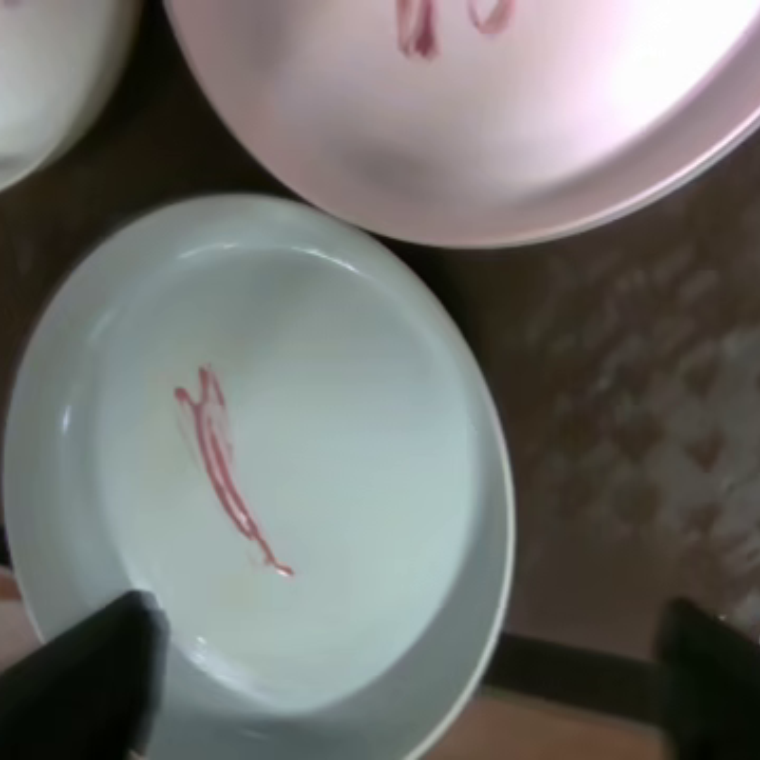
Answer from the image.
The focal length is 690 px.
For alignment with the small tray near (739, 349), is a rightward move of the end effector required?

yes

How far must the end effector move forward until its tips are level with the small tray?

approx. 91 millimetres

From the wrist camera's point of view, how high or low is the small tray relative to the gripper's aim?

5 millimetres up

